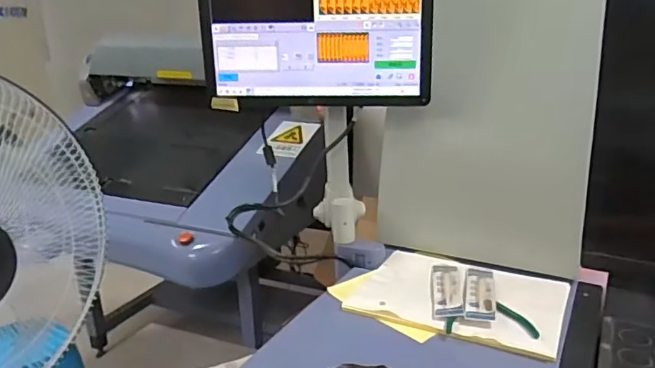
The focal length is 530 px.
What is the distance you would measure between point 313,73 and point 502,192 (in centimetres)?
39.0

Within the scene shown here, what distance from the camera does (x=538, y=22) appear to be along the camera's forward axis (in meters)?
0.871

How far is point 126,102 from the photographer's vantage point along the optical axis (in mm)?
2264

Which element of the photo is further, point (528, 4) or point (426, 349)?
point (528, 4)

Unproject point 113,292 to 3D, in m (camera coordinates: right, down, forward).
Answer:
(-0.879, 0.450, 2.234)

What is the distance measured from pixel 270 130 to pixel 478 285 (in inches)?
43.82

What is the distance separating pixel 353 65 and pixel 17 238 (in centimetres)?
55.3

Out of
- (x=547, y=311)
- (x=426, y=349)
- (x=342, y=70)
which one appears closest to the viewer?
(x=426, y=349)

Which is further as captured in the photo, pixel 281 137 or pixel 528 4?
pixel 281 137

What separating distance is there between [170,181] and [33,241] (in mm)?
1077

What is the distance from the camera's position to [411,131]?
984 mm

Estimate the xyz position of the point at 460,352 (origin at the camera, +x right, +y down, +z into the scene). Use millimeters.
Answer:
(176, 222, 685)

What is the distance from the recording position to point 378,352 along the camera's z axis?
691 millimetres

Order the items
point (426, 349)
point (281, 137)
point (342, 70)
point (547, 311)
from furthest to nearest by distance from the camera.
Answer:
point (281, 137)
point (342, 70)
point (547, 311)
point (426, 349)

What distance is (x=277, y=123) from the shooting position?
5.916 ft

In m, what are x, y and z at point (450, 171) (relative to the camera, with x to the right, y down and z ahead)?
(0.228, -0.022, 0.975)

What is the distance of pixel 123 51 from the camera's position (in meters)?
2.123

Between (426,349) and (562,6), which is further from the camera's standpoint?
(562,6)

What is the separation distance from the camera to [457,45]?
941 millimetres

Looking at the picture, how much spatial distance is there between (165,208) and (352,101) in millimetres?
819

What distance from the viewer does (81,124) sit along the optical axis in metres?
2.145

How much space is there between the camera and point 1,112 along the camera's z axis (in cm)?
74.4

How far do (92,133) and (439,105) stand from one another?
1.619 metres
